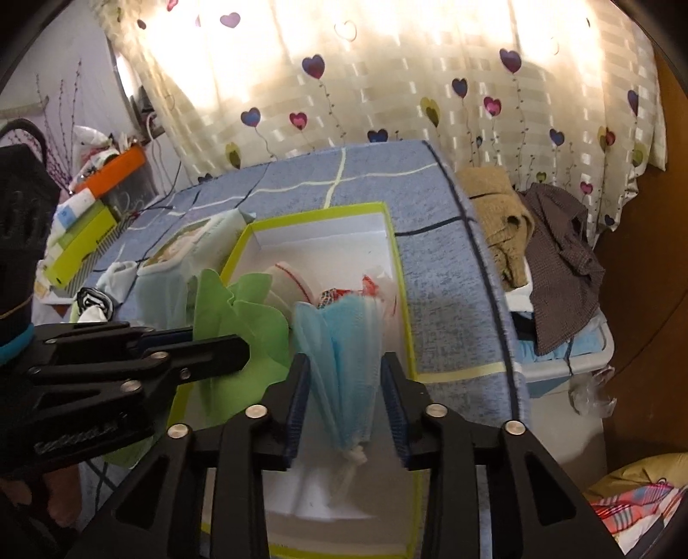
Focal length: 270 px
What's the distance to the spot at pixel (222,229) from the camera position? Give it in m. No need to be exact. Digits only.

0.24

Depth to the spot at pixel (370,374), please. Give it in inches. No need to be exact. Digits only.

5

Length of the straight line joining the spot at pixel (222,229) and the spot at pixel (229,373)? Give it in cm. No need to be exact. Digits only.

17

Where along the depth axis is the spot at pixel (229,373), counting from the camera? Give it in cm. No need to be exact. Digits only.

12

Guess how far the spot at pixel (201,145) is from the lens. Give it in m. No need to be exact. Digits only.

0.54

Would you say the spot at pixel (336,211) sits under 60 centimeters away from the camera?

yep

